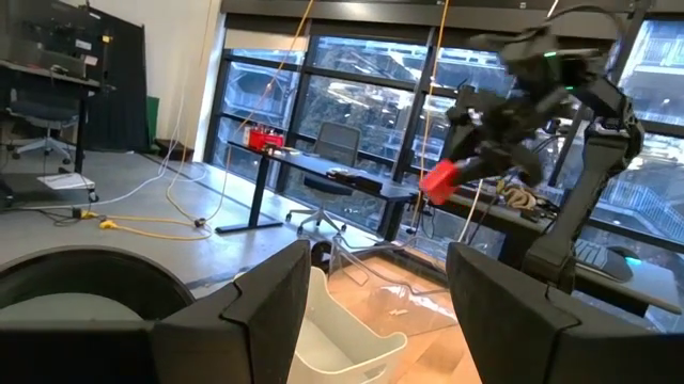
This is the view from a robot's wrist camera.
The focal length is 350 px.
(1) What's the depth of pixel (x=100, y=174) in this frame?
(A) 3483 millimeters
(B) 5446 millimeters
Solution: A
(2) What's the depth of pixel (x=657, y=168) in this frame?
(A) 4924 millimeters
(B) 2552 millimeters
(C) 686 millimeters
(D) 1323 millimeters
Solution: B
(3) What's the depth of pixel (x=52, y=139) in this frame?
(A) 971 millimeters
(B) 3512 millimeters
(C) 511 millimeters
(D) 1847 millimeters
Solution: B
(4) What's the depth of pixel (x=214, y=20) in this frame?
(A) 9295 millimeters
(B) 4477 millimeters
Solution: B
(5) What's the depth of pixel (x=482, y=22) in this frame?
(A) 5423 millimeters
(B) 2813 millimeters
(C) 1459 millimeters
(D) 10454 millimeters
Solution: B
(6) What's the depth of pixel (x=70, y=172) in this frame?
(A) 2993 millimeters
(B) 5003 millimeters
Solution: A
